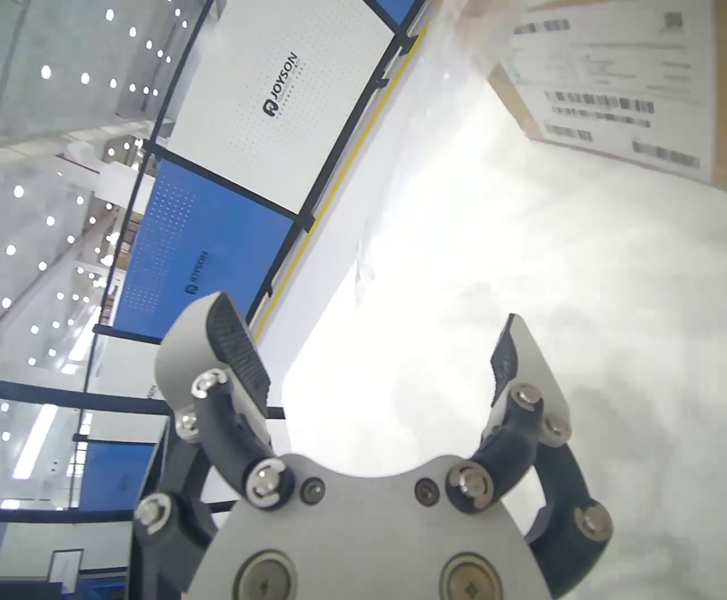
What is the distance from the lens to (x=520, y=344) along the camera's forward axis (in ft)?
0.324

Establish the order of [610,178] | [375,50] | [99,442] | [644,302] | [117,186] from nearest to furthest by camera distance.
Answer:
[644,302], [610,178], [375,50], [99,442], [117,186]

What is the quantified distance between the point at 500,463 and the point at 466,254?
175 millimetres

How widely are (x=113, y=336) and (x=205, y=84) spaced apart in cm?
196.5

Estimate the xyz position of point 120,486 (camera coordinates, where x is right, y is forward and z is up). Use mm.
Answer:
(-2554, 2534, -1893)

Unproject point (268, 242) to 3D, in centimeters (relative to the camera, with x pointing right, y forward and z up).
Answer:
(-87.1, 226.9, 48.7)

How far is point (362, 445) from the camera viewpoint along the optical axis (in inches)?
9.81

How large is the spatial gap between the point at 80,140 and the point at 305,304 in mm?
3950

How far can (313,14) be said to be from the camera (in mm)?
1593

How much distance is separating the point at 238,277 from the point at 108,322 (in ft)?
3.368

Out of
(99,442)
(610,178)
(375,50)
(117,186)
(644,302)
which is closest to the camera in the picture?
(644,302)

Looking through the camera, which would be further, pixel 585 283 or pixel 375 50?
pixel 375 50

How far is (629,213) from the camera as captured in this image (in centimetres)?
14.3

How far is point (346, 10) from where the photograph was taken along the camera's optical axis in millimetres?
1638

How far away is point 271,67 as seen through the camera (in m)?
1.669

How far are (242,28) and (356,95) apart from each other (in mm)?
806

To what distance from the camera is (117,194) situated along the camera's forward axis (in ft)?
10.464

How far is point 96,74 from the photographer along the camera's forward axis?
303.9cm

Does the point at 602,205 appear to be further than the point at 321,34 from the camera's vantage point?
No

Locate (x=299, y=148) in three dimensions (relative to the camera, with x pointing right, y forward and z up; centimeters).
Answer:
(-54.4, 200.5, 113.7)

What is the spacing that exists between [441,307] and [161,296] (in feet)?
8.301

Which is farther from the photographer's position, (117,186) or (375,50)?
(117,186)

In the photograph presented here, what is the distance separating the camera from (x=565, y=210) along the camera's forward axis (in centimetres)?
17.0
